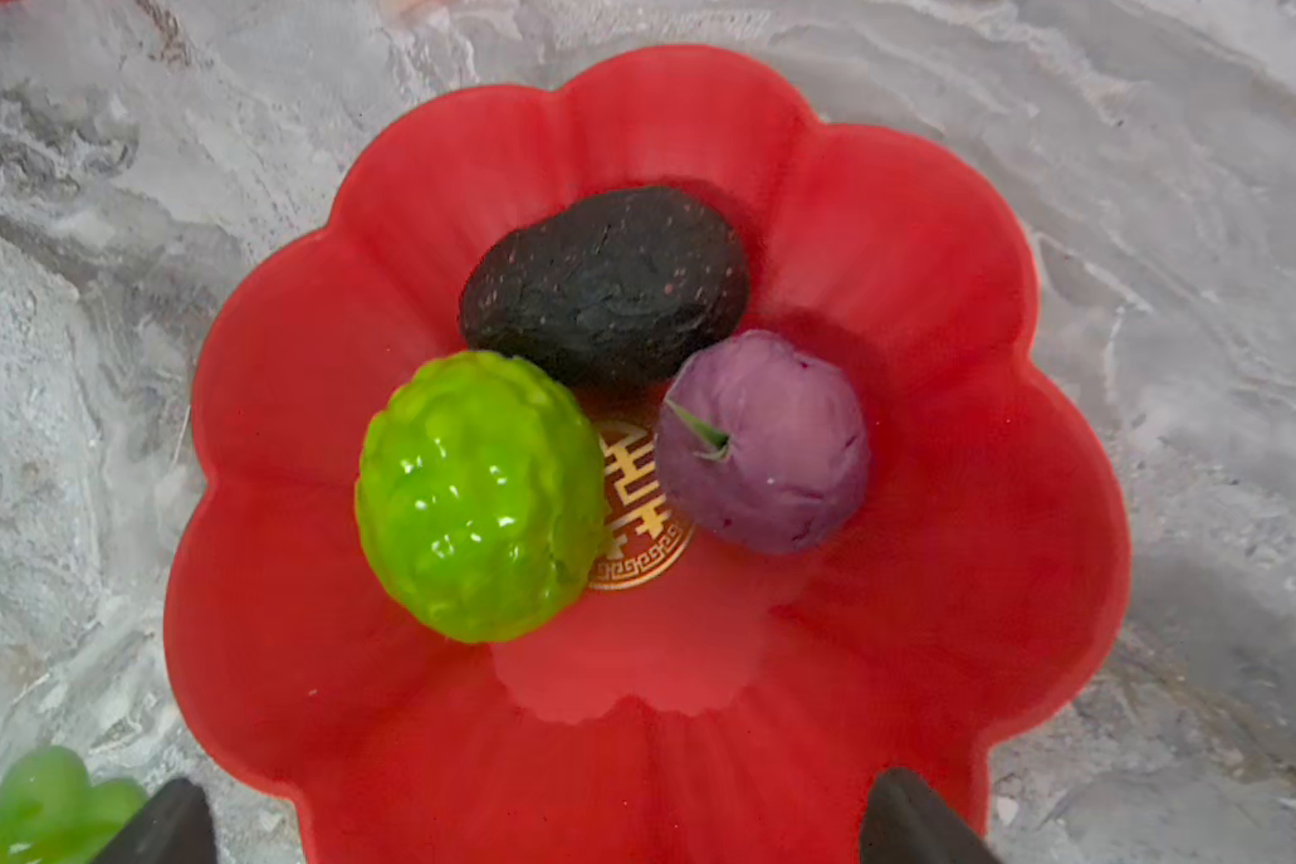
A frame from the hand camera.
Q: Working left-to-right across the frame, which of the bumpy lime-green fruit at pixel column 475, row 496 and the small purple fruit at pixel column 764, row 443 gets handled last, the small purple fruit at pixel column 764, row 443 or the bumpy lime-green fruit at pixel column 475, row 496?
A: The small purple fruit.
Q: Of the small purple fruit at pixel column 764, row 443 or the bumpy lime-green fruit at pixel column 475, row 496, which one would someone be wrong to call the one on the right in this photo?
A: The bumpy lime-green fruit.
